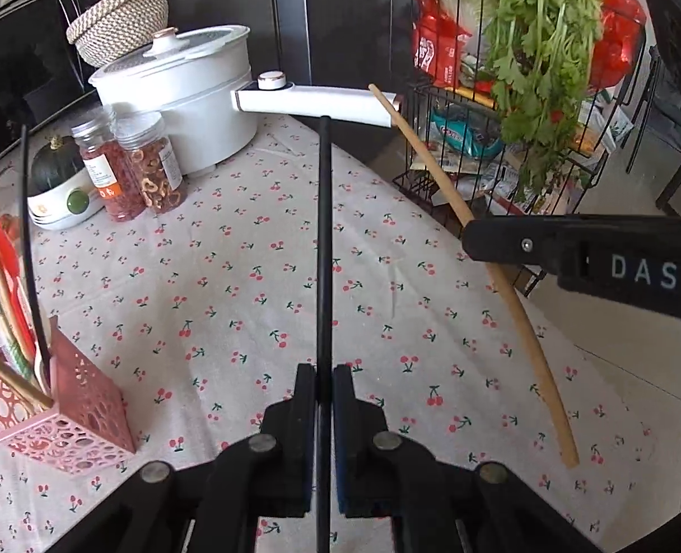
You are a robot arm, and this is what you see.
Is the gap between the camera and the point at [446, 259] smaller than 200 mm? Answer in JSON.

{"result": false}

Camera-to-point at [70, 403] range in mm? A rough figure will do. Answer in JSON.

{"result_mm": 148}

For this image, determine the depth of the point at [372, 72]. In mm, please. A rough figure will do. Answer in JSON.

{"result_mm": 772}

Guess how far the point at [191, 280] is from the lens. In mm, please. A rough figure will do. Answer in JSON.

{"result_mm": 317}

